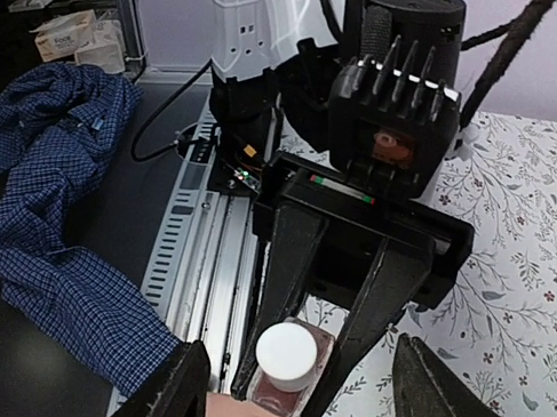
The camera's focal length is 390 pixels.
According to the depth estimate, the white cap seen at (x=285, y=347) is 89 millimetres from the camera.
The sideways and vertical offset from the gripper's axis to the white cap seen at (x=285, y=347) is 3 millimetres left and 7 millimetres up.
